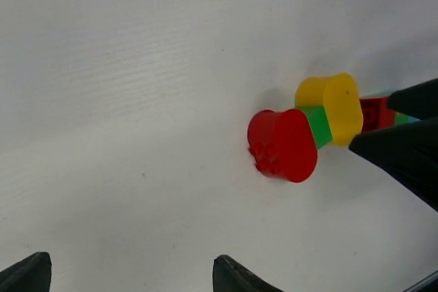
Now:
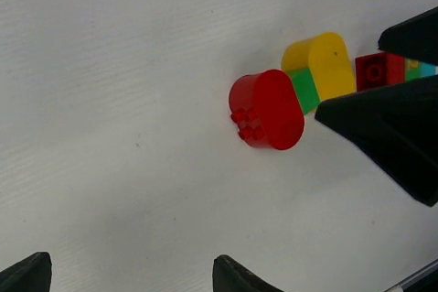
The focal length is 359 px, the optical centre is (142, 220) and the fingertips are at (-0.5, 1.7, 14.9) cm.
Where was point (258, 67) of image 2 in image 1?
[273, 102]
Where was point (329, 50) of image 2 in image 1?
[342, 90]
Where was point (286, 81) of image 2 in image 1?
[303, 118]
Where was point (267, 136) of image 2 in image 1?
[284, 170]
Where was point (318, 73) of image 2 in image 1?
[331, 110]
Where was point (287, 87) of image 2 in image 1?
[304, 124]
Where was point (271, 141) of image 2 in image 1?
[287, 174]
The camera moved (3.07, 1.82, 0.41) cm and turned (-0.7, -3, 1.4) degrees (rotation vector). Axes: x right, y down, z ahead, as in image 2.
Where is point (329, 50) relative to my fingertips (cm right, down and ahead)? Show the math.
In image 1: (342, 90)
Lens distortion: small
Without the rotation = (342, 90) rotated by (0.7, 3, -1.4) degrees = (365, 76)
Shift in x = 365 - 329 = 36 px
Pixels from centre = 365 - 142 = 223 px
Depth = (focal length * move right - pixels from centre * move ahead) / shift = (359 * 3.07 - 223 * 0.41) / 36 = (1102.13 - 91.43) / 36 = 1010.7 / 36 = 28.1 cm
Right of the camera ~ 14.9 cm
Down from the camera ~ -13.5 cm
From the fingertips = (right, down, depth) - fingertips = (14.9, -13.5, 28.1) - (-0.5, 1.7, 14.9) = (15.4, -15.2, 13.2) cm
Between the fingers? no
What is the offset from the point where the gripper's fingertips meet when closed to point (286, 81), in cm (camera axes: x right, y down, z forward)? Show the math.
In image 1: (303, 118)
Lens distortion: small
Without the rotation = (303, 118) rotated by (0.7, 3, -1.4) degrees = (324, 106)
Shift in x = 324 - 286 = 38 px
Pixels from centre = 324 - 142 = 182 px
Depth = (focal length * move right - pixels from centre * move ahead) / shift = (359 * 3.07 - 182 * 0.41) / 38 = (1102.13 - 74.62) / 38 = 1027.51 / 38 = 27.0 cm
Right of the camera ~ 11.0 cm
Down from the camera ~ -10.7 cm
From the fingertips = (right, down, depth) - fingertips = (11.0, -10.7, 27.0) - (-0.5, 1.7, 14.9) = (11.5, -12.4, 12.1) cm
Between the fingers? no
